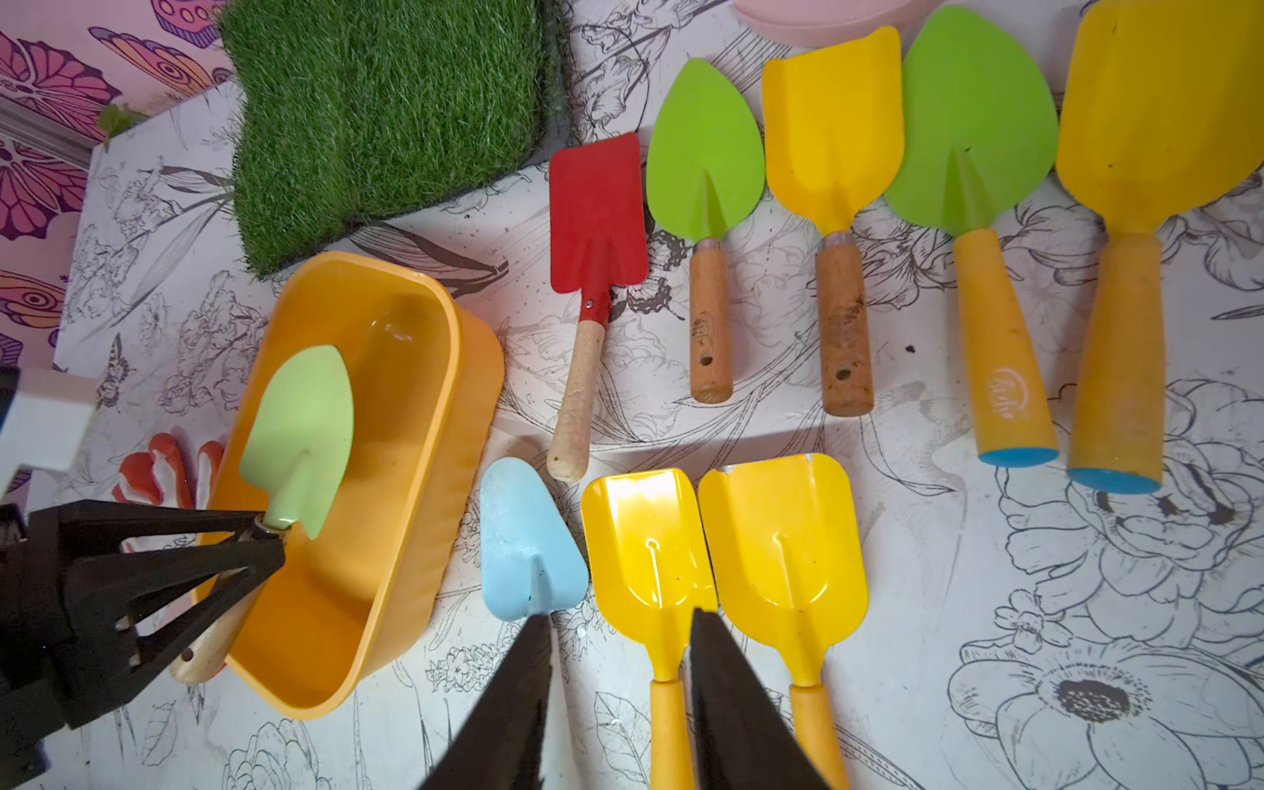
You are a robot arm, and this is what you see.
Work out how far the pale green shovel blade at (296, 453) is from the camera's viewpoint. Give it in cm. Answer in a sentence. The pale green shovel blade at (296, 453) is at a depth of 22.5 cm.
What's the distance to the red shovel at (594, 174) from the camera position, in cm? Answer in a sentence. The estimated depth of the red shovel at (594, 174) from the camera is 28.6 cm.
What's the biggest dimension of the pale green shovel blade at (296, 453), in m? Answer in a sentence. The true length of the pale green shovel blade at (296, 453), not its pixel size, is 0.095 m.
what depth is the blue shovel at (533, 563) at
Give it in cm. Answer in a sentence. The blue shovel at (533, 563) appears at a camera distance of 27.6 cm.
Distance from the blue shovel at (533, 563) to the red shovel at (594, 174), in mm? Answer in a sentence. Taking depth into account, the red shovel at (594, 174) and the blue shovel at (533, 563) are 233 mm apart.
